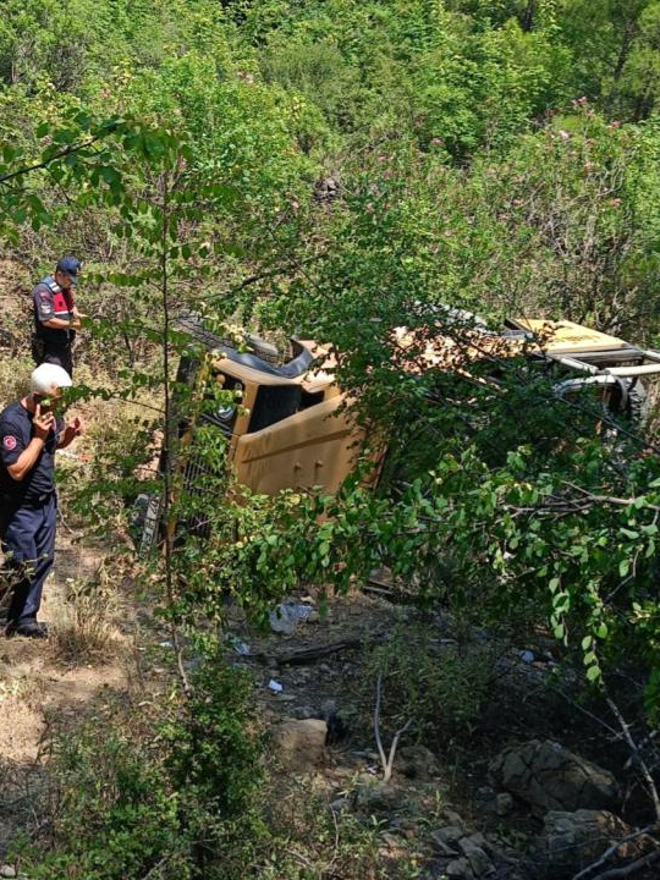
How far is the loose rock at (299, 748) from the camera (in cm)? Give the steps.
Endpoints: (272, 738), (327, 738)
Physical size ≈ 26.1 cm
Apparent size = 327 − 272 = 55 px
Focal length ≈ 1190 px
Depth = focal length × physical size / apparent size = 1190 × 26.1 / 55 = 564.7 cm
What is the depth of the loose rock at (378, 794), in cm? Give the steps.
Endpoints: (351, 795), (406, 795)
Physical size ≈ 24.3 cm
Apparent size = 406 − 351 = 55 px
Depth = focal length × physical size / apparent size = 1190 × 24.3 / 55 = 525.8 cm
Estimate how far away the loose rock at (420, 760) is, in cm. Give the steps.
Endpoints: (392, 764), (440, 764)
Physical size ≈ 23.0 cm
Apparent size = 440 − 392 = 48 px
Depth = focal length × physical size / apparent size = 1190 × 23.0 / 48 = 570.2 cm
